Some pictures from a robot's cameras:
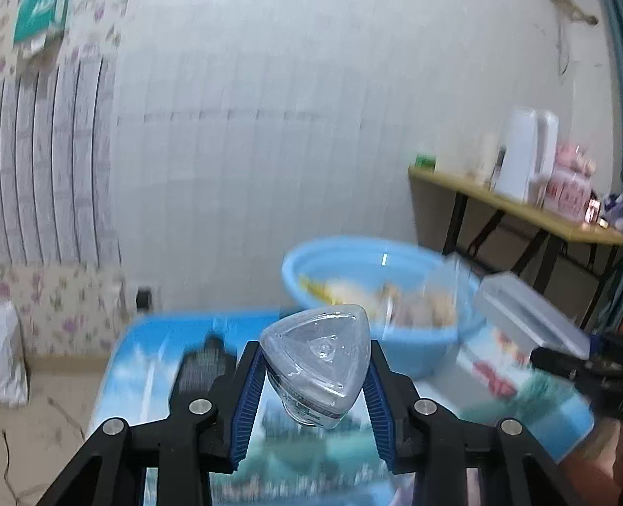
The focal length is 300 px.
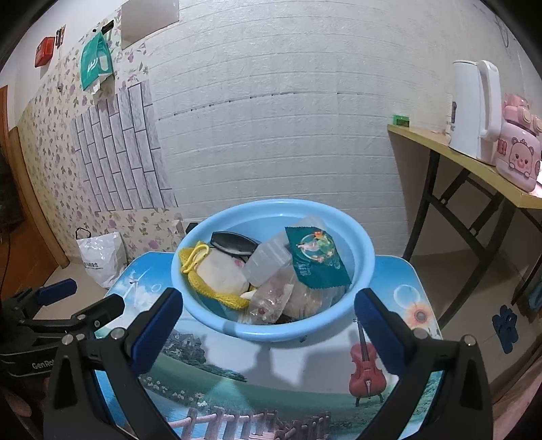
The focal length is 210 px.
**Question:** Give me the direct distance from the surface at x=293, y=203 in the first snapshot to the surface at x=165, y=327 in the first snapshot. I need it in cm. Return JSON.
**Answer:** {"answer_cm": 56.2}

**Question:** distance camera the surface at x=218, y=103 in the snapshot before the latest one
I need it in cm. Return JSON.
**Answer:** {"answer_cm": 67.7}

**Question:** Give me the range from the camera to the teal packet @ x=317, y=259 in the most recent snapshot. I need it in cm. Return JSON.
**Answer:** {"answer_cm": 20.1}

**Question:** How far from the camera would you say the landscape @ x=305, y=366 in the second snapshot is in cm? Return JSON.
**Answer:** {"answer_cm": 20.2}

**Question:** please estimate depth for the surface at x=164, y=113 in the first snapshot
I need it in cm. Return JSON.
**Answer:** {"answer_cm": 64.1}

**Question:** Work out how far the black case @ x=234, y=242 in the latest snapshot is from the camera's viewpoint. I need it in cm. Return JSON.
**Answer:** {"answer_cm": 24.6}

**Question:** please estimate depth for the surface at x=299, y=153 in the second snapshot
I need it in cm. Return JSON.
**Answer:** {"answer_cm": 70.7}

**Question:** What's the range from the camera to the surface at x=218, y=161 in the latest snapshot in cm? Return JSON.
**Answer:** {"answer_cm": 74.9}

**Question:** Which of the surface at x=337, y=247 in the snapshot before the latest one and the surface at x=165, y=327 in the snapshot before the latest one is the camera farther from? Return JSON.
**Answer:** {"answer": "surface at x=337, y=247 in the snapshot before the latest one"}

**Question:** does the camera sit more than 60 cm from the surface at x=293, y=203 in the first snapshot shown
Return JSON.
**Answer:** {"answer": true}

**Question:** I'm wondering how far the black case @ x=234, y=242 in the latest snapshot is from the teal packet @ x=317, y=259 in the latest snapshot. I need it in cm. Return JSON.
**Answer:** {"answer_cm": 10.1}

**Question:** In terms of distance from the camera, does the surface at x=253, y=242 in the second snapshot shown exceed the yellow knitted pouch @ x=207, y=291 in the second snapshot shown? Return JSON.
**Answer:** {"answer": true}

